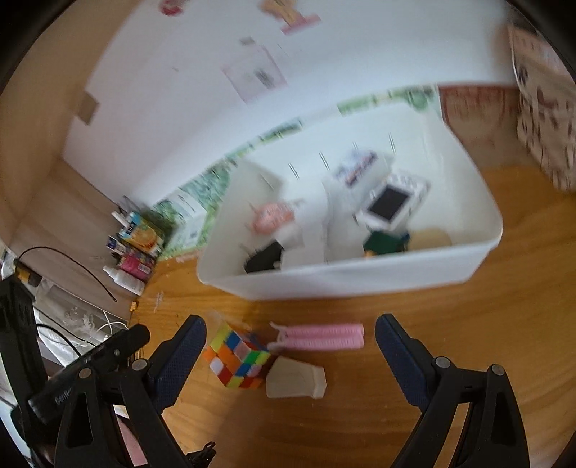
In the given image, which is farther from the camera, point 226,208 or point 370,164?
point 226,208

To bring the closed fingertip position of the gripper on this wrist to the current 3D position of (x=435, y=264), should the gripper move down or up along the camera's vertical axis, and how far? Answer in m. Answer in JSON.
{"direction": "up", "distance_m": 0.029}

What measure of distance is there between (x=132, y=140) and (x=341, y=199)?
423 millimetres

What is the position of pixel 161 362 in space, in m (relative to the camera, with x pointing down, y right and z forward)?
(0.042, -0.051, 0.069)

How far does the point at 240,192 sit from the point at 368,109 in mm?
234

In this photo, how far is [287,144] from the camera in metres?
0.331

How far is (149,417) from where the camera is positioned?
42 millimetres

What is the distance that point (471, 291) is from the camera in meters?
0.168

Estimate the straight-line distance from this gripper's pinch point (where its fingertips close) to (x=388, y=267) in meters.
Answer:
0.082

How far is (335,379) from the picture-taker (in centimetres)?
19.9

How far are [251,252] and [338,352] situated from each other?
0.197 m

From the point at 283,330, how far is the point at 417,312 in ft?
0.464

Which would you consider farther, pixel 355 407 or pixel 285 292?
pixel 285 292

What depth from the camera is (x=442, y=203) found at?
0.742ft

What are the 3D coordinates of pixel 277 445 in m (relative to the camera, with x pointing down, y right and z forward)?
(0.216, -0.017, 0.183)

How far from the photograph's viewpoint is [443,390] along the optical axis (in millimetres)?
50

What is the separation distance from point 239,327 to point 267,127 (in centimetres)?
29.8

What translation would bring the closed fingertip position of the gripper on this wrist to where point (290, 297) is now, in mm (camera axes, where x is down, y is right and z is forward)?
(15, -3, 133)

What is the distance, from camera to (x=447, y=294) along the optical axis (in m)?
0.182

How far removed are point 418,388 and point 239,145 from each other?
15.42 inches

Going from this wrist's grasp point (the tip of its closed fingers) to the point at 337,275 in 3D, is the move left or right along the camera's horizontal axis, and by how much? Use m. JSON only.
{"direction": "right", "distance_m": 0.036}

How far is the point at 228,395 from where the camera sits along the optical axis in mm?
245

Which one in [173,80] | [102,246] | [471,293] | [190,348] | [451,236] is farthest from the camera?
[102,246]

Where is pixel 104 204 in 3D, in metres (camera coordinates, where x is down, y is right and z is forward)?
(-0.145, -0.544, 0.466)

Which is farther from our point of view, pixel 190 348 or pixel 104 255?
pixel 104 255

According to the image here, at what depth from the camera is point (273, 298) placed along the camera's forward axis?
0.274 meters

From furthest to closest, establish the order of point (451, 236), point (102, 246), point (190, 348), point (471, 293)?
point (102, 246) → point (451, 236) → point (471, 293) → point (190, 348)
